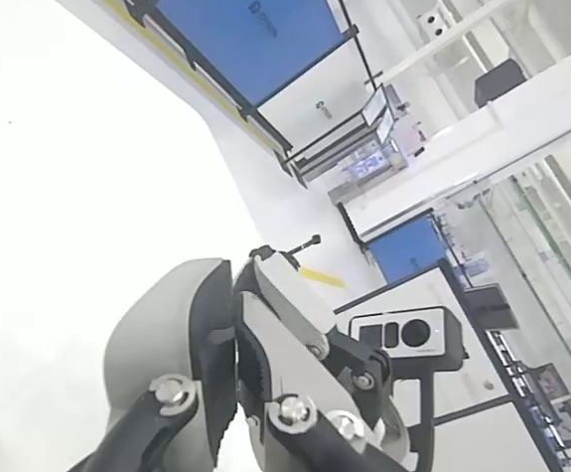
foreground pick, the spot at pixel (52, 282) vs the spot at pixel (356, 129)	the spot at pixel (52, 282)
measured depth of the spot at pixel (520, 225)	4.84 meters
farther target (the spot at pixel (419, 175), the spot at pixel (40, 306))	the spot at pixel (419, 175)
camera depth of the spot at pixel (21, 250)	0.28 meters
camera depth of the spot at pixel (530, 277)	4.80 meters
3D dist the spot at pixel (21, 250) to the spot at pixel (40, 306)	0.04 meters
